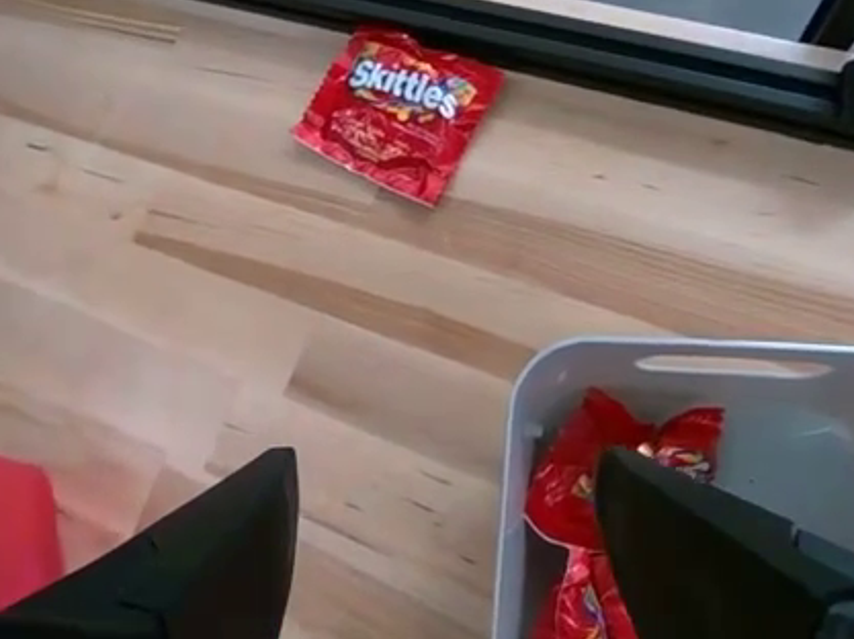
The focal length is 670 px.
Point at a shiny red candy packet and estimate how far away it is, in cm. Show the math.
Position in the image: (406, 95)
Endpoints: (361, 174), (428, 49)
Apparent size = sqrt((428 - 361)^2 + (174 - 49)^2) = 142 px
Real size ≈ 6.7 cm
Depth = focal length * real size / apparent size = 670 * 6.7 / 142 = 31.6 cm
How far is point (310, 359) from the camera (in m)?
0.312
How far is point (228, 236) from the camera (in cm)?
33.4
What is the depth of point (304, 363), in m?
0.312
